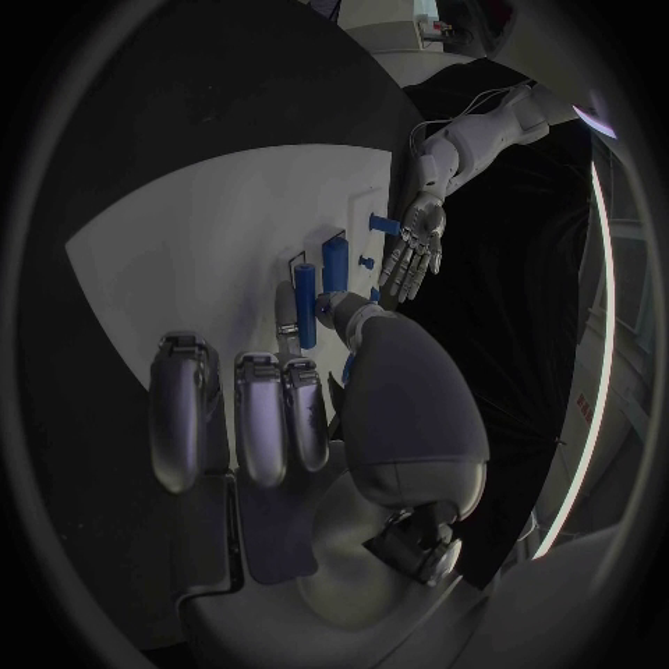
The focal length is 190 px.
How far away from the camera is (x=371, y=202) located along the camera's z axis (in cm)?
24.9

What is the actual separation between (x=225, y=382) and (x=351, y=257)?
0.195 m

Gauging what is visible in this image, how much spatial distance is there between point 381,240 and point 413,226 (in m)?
0.077

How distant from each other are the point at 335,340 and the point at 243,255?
0.185 m

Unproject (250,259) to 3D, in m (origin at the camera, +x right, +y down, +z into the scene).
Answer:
(-0.056, -0.042, 0.122)

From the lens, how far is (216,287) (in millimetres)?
106

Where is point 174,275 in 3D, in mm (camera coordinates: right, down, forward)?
(-85, -26, 80)

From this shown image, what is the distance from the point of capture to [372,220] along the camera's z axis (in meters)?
0.251

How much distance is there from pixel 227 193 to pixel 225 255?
32mm

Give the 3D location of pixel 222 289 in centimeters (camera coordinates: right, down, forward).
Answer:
(-7.0, -2.3, 11.0)

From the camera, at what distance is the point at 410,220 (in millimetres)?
340

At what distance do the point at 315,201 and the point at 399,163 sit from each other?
0.302m

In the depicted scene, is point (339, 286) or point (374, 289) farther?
point (374, 289)

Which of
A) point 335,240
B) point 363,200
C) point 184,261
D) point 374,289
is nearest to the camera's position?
point 184,261

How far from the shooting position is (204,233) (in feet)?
0.289

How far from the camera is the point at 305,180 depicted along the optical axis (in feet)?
0.460

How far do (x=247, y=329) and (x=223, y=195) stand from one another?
8.0cm

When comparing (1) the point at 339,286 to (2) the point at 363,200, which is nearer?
(1) the point at 339,286

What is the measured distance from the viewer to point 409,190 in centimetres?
44.1

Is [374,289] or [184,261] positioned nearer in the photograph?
[184,261]

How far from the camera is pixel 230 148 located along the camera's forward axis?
82 mm

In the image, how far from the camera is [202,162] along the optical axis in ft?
0.237

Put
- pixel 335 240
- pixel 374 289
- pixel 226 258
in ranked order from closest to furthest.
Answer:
pixel 226 258
pixel 335 240
pixel 374 289
